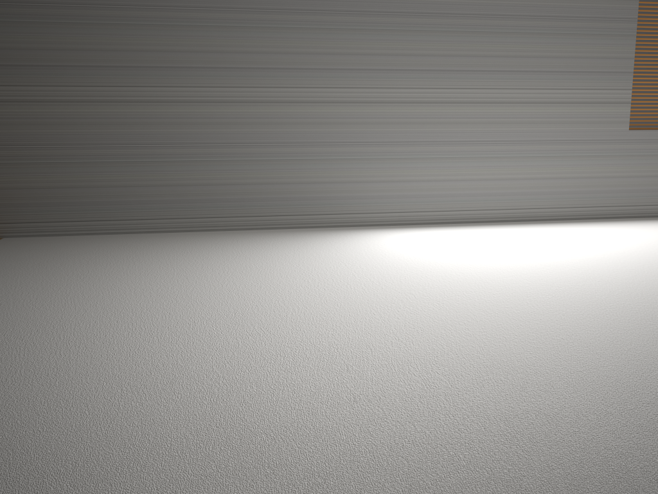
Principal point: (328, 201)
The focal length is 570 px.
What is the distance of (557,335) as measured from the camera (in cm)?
205

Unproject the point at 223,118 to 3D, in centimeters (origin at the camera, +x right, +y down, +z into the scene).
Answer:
(-70, -55, 376)

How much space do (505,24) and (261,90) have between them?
1.75 metres

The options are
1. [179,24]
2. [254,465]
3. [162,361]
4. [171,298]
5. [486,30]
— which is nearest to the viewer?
[254,465]

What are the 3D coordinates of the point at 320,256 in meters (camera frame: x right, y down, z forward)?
(-0.05, 0.31, 3.19)

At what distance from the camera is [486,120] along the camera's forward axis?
13.3ft

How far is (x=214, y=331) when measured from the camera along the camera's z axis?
2.09 metres

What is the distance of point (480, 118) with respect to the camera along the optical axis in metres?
4.03

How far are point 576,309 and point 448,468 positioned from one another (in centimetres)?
128

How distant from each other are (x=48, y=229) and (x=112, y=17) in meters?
1.42

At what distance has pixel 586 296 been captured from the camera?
8.16ft

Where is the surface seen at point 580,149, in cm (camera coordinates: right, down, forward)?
(185, -38, 418)

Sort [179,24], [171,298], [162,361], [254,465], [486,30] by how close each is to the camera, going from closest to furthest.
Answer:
[254,465] < [162,361] < [171,298] < [179,24] < [486,30]

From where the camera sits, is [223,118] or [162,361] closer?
[162,361]

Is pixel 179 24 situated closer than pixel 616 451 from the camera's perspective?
No

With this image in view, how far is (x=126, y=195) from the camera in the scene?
3743 mm

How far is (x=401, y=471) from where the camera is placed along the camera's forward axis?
127cm

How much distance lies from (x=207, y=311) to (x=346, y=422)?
0.99 metres

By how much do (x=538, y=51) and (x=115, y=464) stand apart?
3.75m

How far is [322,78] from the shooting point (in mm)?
3820

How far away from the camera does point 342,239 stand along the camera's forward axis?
361 centimetres

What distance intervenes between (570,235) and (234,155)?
7.49ft

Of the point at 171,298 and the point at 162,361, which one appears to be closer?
the point at 162,361
